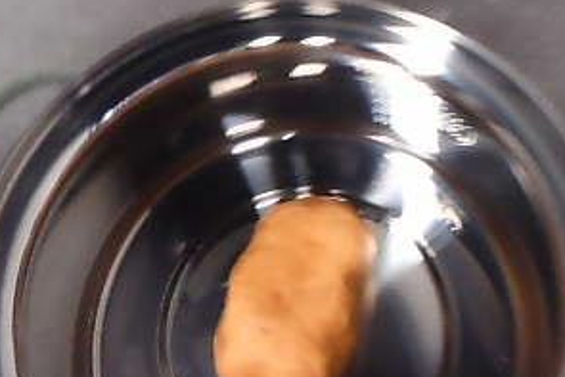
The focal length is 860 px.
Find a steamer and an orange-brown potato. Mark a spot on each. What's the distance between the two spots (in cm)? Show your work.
Steamer: at (299, 10), depth ≈ 35.5 cm
Orange-brown potato: at (295, 310), depth ≈ 33.3 cm
Offset across the image ≈ 11.8 cm
Depth offset = 35.5 - 33.3 = 2.2 cm
Distance = sqrt(offset across the image^2 + depth offset^2) = sqrt(11.8^2 + 2.2^2) = 12.0 cm
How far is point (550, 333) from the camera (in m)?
0.315
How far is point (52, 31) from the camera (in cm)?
54.4
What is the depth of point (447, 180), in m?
0.380
